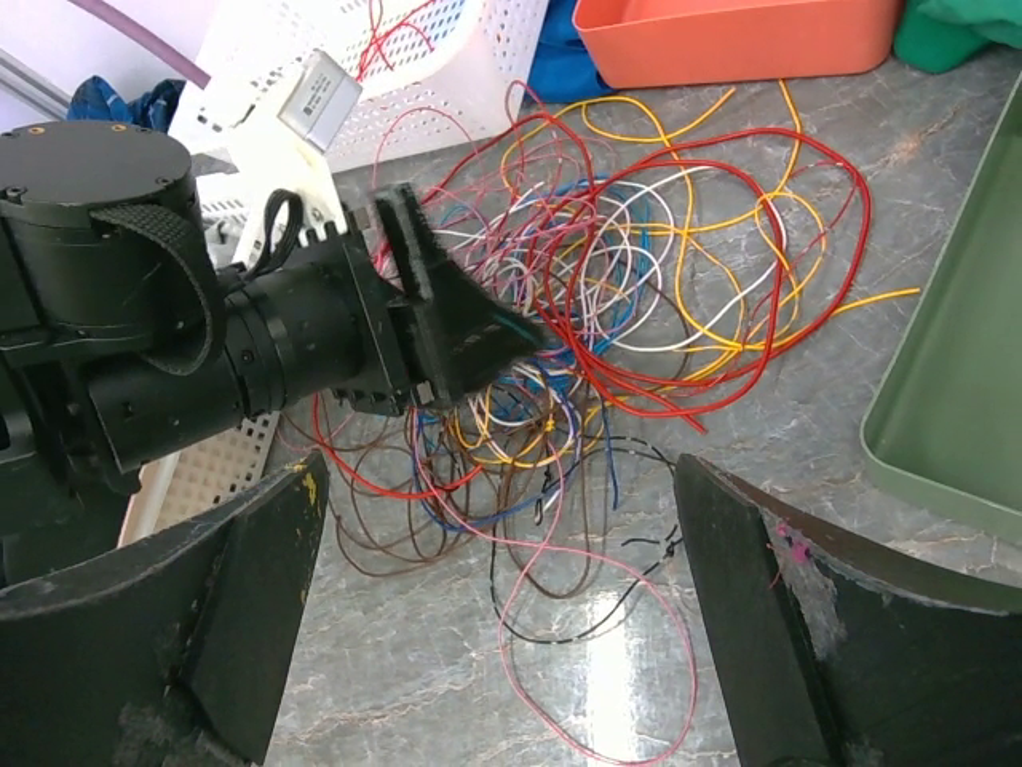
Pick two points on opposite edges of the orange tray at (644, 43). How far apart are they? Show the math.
True size: about 17.5 cm
Opposite edges: (585, 43), (890, 43)
Apparent size = 890 - 585 = 305 px
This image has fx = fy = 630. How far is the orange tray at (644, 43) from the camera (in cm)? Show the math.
Depth = focal length * true size / apparent size = 630 * 17.5 / 305 = 36.1 cm
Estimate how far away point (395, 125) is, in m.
0.45
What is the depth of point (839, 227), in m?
0.34
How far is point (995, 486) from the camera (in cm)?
26.6
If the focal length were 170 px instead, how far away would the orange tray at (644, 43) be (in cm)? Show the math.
Depth = focal length * true size / apparent size = 170 * 17.5 / 305 = 9.8 cm
